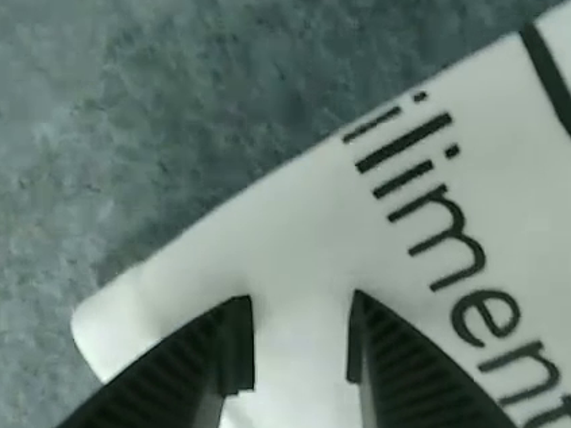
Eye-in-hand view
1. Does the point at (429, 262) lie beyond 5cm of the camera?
Yes.
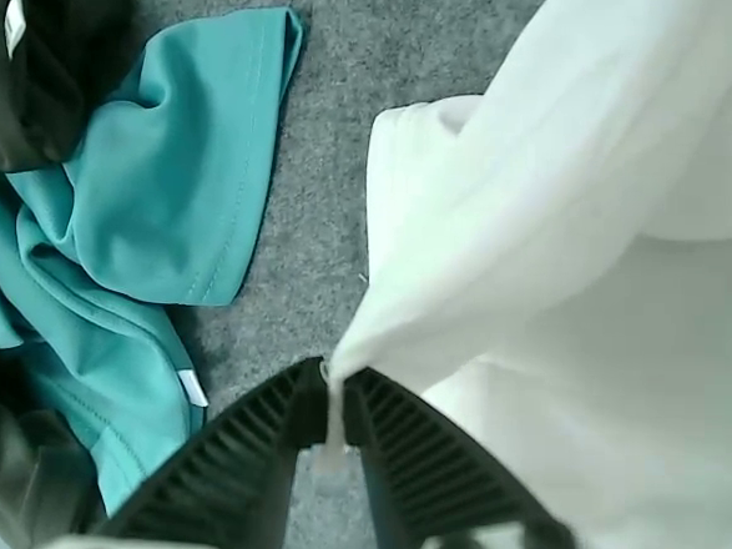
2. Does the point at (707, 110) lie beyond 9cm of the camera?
Yes.
